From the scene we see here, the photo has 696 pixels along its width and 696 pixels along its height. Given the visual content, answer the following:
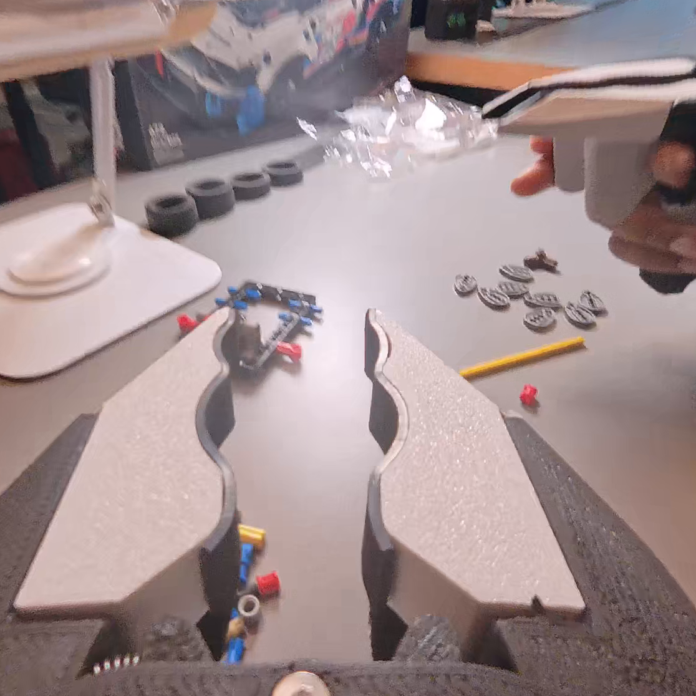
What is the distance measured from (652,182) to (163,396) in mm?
248

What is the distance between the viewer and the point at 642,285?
1.226 feet

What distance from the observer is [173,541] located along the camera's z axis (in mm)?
68

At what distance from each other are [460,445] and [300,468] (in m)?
0.158

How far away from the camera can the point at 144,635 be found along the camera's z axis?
0.201ft

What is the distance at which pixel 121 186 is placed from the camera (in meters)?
0.515

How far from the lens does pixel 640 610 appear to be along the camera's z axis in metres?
0.065

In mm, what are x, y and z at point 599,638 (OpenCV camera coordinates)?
(30, 35, 62)

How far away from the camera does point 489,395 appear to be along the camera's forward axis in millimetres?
280

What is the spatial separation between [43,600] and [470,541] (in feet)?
0.187

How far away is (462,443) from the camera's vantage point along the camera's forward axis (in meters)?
0.090

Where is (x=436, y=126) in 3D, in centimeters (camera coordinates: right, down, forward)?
(9.9, -25.7, 60.5)

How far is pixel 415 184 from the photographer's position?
52.2cm

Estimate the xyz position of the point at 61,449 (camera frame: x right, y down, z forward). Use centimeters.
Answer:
(-4.9, 1.7, 8.1)

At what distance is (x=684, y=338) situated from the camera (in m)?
0.324
